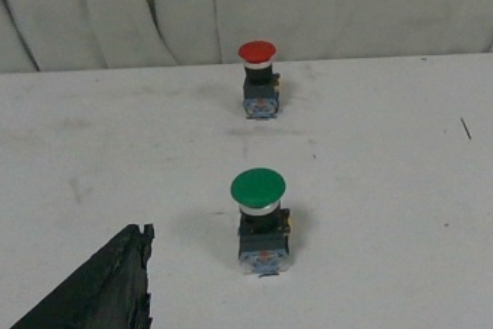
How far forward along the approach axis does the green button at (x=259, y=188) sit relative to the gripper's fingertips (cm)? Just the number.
23.5
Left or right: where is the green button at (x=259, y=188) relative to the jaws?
left
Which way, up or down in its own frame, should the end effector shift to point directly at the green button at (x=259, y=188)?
down
